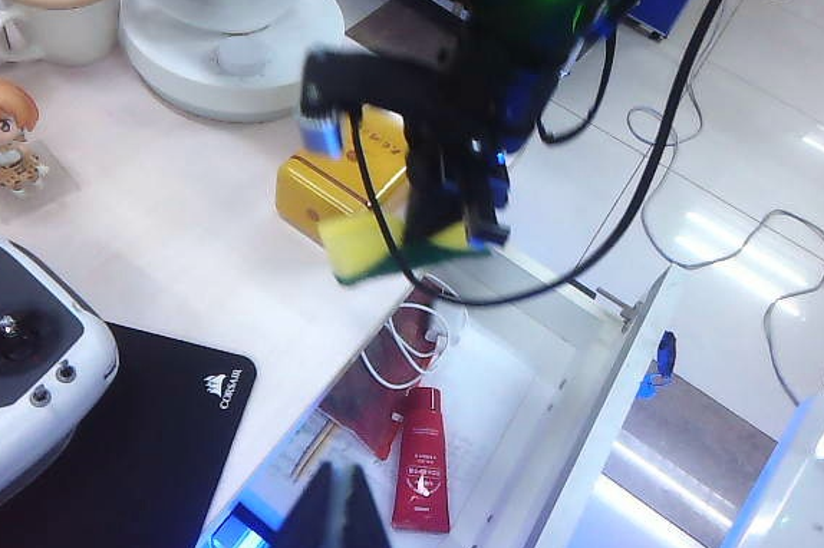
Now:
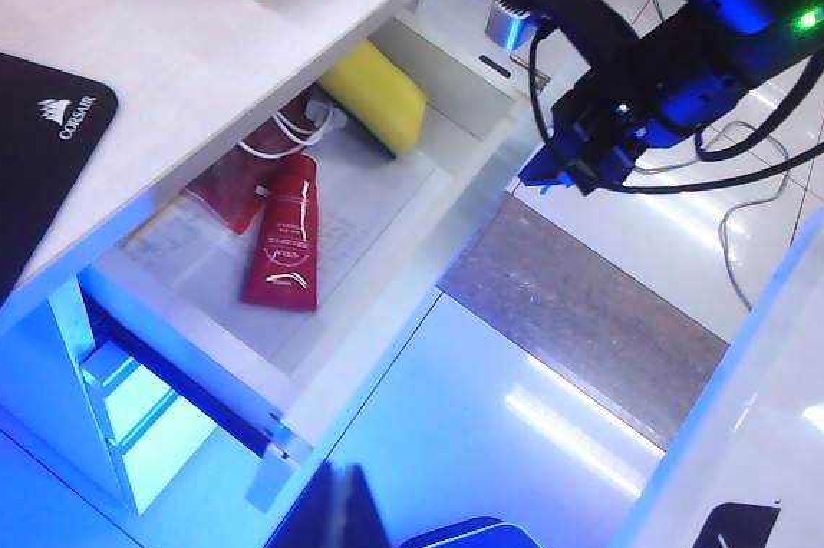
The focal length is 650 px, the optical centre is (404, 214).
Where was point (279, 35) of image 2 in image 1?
[365, 292]
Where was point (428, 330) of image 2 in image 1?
hidden
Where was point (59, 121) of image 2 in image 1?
[219, 393]
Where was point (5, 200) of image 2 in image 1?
[189, 463]
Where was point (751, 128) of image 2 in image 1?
[796, 218]
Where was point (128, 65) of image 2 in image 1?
[261, 335]
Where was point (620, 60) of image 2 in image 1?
moved
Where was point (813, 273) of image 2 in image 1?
[796, 473]
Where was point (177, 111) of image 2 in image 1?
[297, 371]
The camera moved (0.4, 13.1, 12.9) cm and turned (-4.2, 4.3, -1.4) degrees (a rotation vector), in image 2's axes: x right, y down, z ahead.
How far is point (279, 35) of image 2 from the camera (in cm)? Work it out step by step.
In image 1: (365, 292)
Lens distortion: small
With the camera's turn undone = (365, 292) rotated by (4.2, -4.3, 1.4) degrees = (315, 243)
Disparity in y = 243 − 35 = 208 px
Pixels from centre = 243 − 214 = 29 px
Depth = (focal length × move down − pixels from centre × move ahead) ÷ disparity = (650 × 13.1 − 29 × 12.9) ÷ 208 = (8515 − 374.1) ÷ 208 = 8140.9 ÷ 208 = 39.1 cm
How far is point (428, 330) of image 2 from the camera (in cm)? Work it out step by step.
In image 1: hidden, so can't triangulate
Estimated depth ≈ 119.3 cm
